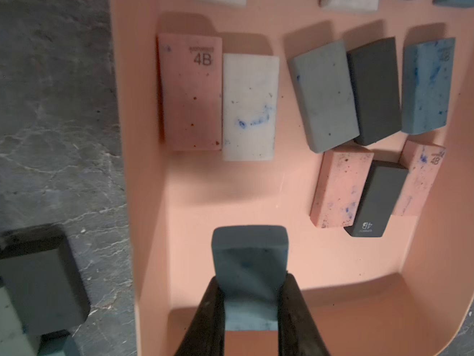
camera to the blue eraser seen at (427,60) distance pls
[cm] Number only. 11.9
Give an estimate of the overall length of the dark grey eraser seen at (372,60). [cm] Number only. 4.4
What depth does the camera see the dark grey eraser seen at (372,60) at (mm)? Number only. 109
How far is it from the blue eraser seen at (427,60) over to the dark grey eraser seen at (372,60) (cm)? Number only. 3.4
